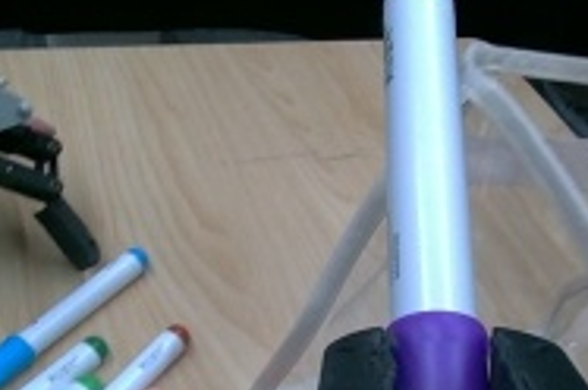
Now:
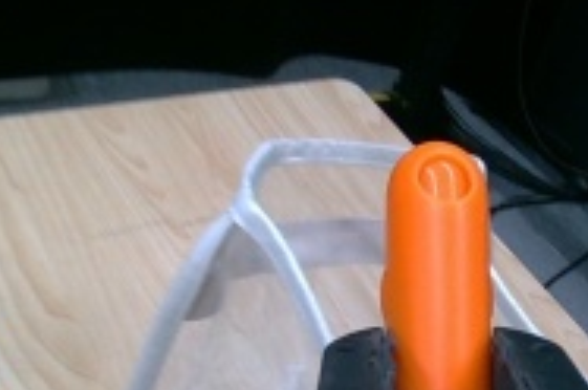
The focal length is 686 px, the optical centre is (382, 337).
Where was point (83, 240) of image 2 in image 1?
[235, 164]
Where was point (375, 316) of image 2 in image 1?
[515, 263]
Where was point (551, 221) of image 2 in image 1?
out of view
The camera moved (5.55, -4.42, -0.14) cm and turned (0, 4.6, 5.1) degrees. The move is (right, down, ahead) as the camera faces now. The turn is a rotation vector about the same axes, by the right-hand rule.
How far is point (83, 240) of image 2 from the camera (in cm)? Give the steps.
Match in image 1: (235, 164)
Lens distortion: small
With the camera's turn undone = (235, 164) rotated by (0, -4.6, -5.1) degrees = (161, 177)
Shift in x = 161 - 83 = 78 px
Pixels from centre = 161 - 382 = -221 px
Depth = (focal length × move right - pixels from centre × move ahead) / shift = (686 × 5.55 - (-221) × (-0.14)) / 78 = (3807.3 - 30.94) / 78 = 3776.36 / 78 = 48.4 cm
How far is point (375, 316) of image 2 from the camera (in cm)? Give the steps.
Match in image 1: (515, 263)
Lens distortion: small
With the camera's turn undone = (515, 263) rotated by (0, -4.6, -5.1) degrees = (452, 255)
Shift in x = 452 - 375 = 77 px
Pixels from centre = 452 - 382 = 70 px
Depth = (focal length × move right - pixels from centre × move ahead) / shift = (686 × 5.55 - 70 × (-0.14)) / 77 = (3807.3 - (-9.8)) / 77 = 3817.1 / 77 = 49.6 cm
